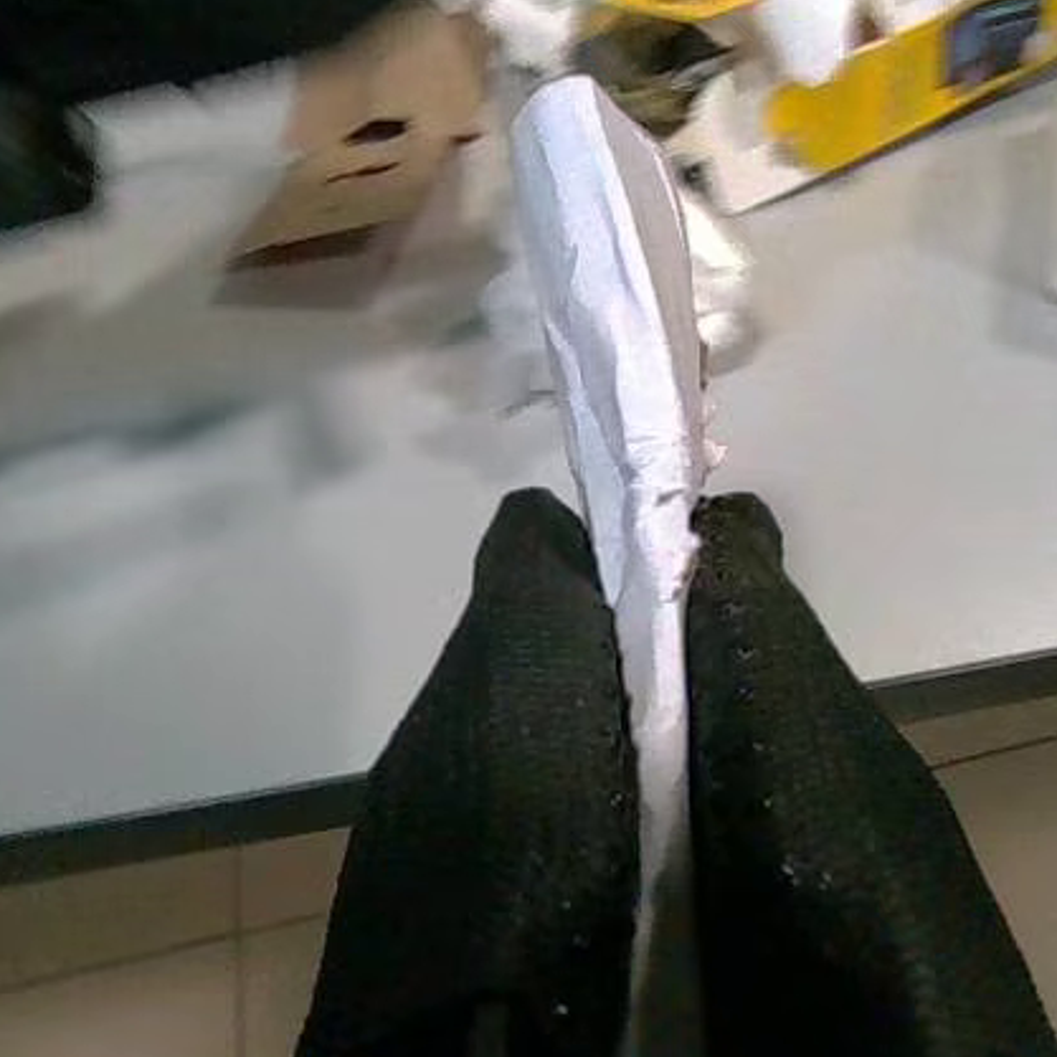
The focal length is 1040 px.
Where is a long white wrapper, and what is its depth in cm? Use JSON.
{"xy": [604, 226], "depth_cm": 8.9}
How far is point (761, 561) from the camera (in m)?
0.076
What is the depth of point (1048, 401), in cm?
21.6
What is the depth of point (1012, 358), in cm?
22.6
